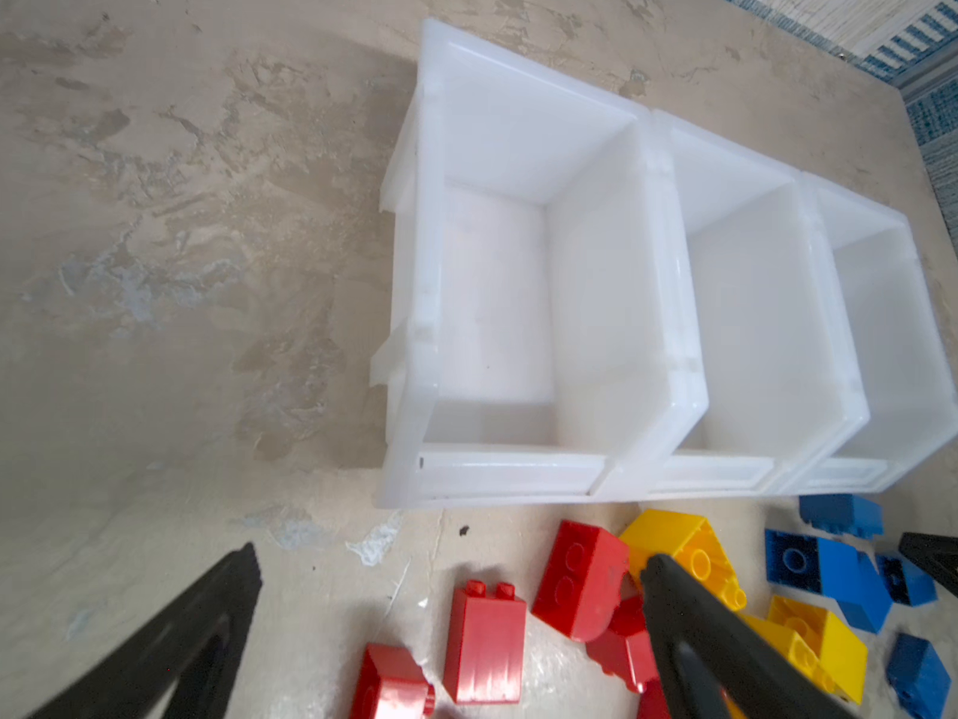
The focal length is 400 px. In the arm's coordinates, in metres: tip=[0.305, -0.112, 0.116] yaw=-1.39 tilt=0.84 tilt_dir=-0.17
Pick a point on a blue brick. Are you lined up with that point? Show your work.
Blue brick: at (833, 513)
Spot straight below the gripper: (369, 535)
Error right in the image: about 0.313 m
Error up in the image: about 0.002 m
Image right, in the arm's axes = (cos(yaw), sin(yaw)) = (cos(-1.39), sin(-1.39)) = (0.180, -0.984)
Image up, in the arm's axes = (-sin(yaw), cos(yaw)) = (0.984, 0.180)
Move = error right * image right + error up * image up = 0.313 * (0.180, -0.984) + 0.002 * (0.984, 0.180) = (0.058, -0.308) m
Target = tip + move = (0.305, -0.112) + (0.058, -0.308) = (0.363, -0.420) m
Length of the move = sqrt(0.058^2 + (-0.308)^2) = 0.313 m
Lined up (within 0.02 m)? 0.313 >= 0.02, so no
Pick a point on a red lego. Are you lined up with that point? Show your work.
Red lego: at (485, 630)
Spot straight below the gripper: (369, 535)
Error right in the image: about 0.051 m
Error up in the image: about -0.038 m
Image right, in the arm's axes = (cos(yaw), sin(yaw)) = (cos(-1.39), sin(-1.39)) = (0.180, -0.984)
Image up, in the arm's axes = (-sin(yaw), cos(yaw)) = (0.984, 0.180)
Move = error right * image right + error up * image up = 0.051 * (0.180, -0.984) + (-0.038) * (0.984, 0.180) = (-0.028, -0.057) m
Target = tip + move = (0.305, -0.112) + (-0.028, -0.057) = (0.277, -0.169) m
Length of the move = sqrt((-0.028)^2 + (-0.057)^2) = 0.064 m
Lined up (within 0.02 m)? 0.064 >= 0.02, so no
